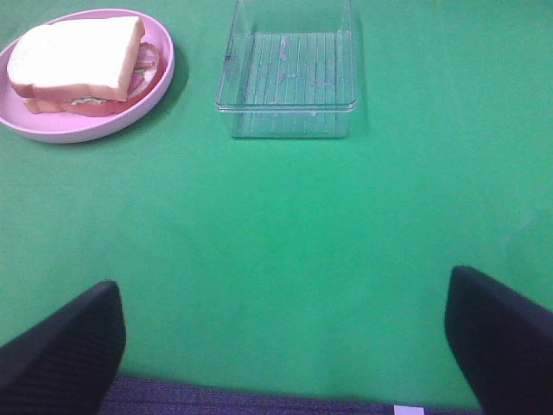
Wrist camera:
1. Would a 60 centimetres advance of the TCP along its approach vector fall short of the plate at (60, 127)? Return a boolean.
False
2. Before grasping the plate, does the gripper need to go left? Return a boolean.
True
